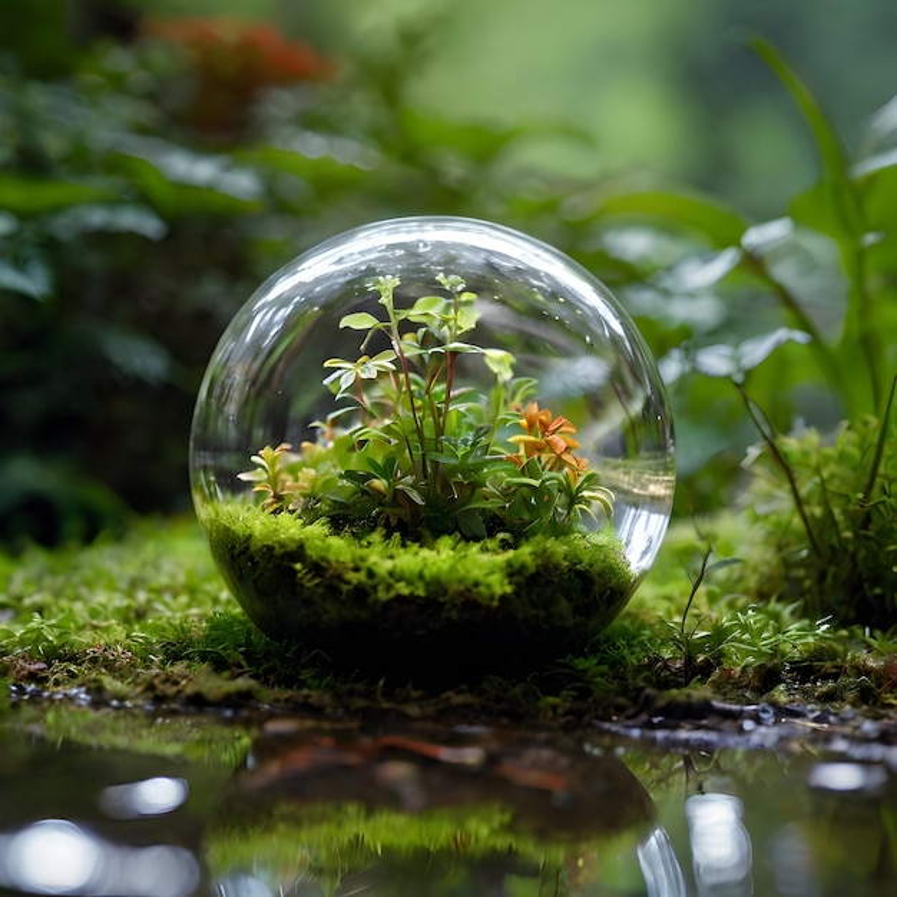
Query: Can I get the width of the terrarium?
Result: 15.0cm wide.
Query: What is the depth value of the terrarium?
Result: It's 43.8cm away.
